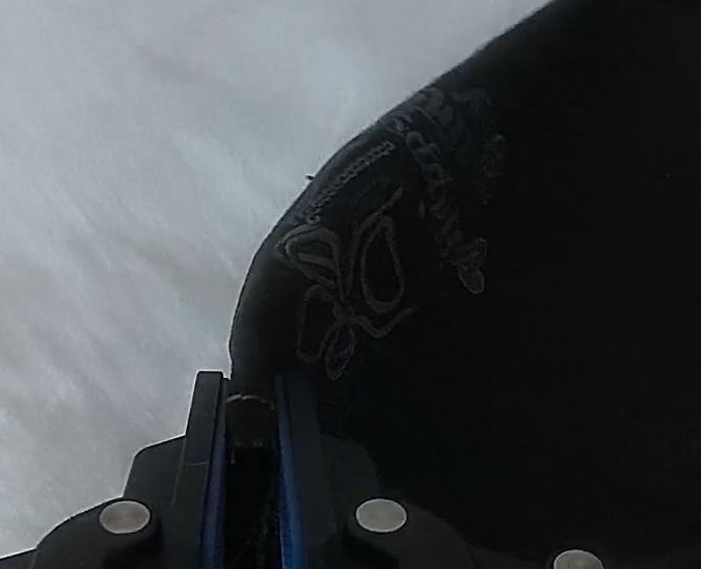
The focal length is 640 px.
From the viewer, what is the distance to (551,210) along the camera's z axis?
189 mm

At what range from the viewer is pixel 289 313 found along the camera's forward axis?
0.13 m

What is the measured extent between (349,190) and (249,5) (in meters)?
0.19

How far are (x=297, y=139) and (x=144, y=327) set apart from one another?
9.3 centimetres

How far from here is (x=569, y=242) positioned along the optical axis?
0.610 feet

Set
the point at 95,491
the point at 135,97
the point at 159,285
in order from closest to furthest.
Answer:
the point at 95,491 → the point at 159,285 → the point at 135,97

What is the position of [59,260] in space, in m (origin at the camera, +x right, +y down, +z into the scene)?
(-0.109, -0.008, 0.225)

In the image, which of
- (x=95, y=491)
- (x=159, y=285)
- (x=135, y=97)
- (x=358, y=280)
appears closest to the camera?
(x=358, y=280)

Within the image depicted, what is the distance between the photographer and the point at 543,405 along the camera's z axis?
0.16m

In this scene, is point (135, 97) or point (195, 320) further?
point (135, 97)

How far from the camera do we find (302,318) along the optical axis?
132mm

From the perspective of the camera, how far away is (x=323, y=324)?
0.14 metres

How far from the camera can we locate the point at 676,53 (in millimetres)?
224

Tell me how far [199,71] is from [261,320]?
0.18 metres

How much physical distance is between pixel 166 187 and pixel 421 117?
0.396 ft

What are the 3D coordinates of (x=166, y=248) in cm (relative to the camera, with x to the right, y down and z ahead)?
(-6.6, -1.3, 22.6)

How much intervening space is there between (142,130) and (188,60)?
4.4cm

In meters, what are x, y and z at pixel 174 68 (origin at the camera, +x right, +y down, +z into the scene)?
(-0.078, -0.097, 0.271)

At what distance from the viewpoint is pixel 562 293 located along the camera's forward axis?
179 millimetres

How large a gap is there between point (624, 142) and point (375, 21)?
13.2cm

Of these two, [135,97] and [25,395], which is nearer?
[25,395]

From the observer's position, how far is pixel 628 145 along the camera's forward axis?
0.20 meters

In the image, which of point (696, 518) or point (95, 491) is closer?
point (696, 518)
